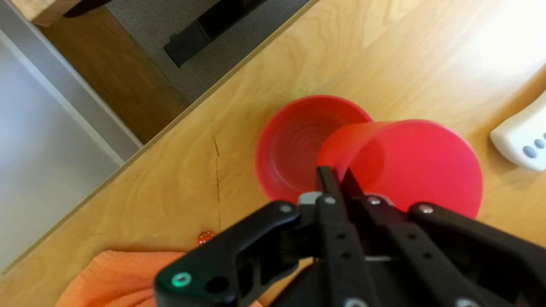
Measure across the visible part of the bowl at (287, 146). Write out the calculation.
Actual span ≈ 10.7 cm
Opposite edges: (263, 191), (339, 97)
Apparent span = √((339 - 263)² + (191 - 97)²) = 121 px
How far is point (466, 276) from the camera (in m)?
0.10
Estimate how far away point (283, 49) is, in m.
0.32
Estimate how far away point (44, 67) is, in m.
0.94
